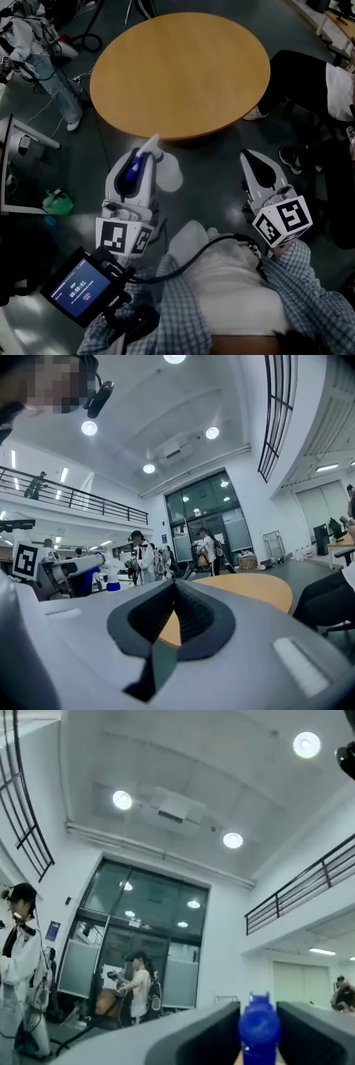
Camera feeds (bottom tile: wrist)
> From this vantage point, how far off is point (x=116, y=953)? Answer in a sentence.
It's roughly 3.69 m from the lens.
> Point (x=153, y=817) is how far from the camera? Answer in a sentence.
That's 4.27 m.
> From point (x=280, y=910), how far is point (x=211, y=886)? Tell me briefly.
~2.17 m
